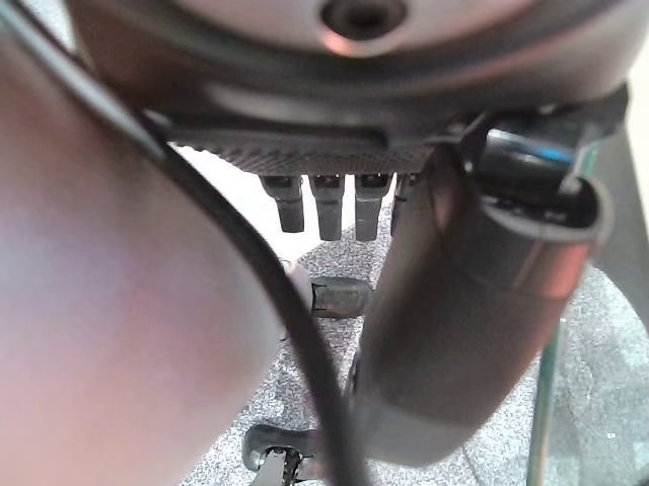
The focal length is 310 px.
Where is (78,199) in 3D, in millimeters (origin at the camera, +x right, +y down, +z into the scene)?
(-54, -12, 63)

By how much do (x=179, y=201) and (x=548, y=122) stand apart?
89 mm

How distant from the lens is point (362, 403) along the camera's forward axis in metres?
0.092

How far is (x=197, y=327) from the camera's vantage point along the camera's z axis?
9.8 centimetres

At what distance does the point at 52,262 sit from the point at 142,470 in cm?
6.3

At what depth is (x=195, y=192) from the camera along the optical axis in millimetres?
63

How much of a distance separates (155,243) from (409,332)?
2.72 inches

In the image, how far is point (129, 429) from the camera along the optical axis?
0.080 m

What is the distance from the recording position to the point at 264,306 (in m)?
0.133

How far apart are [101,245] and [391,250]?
0.067 metres

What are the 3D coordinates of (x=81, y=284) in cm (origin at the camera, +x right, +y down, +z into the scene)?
(-5.8, 0.6, 6.9)

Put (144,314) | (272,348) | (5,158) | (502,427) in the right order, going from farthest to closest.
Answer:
(502,427), (272,348), (144,314), (5,158)

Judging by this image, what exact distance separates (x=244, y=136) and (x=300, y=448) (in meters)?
0.547

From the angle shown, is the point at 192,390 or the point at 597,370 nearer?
the point at 192,390

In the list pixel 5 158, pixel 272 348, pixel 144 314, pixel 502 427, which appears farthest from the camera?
pixel 502 427

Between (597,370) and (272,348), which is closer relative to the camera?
(272,348)

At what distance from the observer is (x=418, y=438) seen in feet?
0.292

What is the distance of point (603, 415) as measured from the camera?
1.724 ft

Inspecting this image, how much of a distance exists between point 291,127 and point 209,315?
7.2cm

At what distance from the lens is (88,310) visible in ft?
0.230

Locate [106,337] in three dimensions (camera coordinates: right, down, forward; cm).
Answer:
(-5.6, 2.0, 7.4)

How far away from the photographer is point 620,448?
522mm
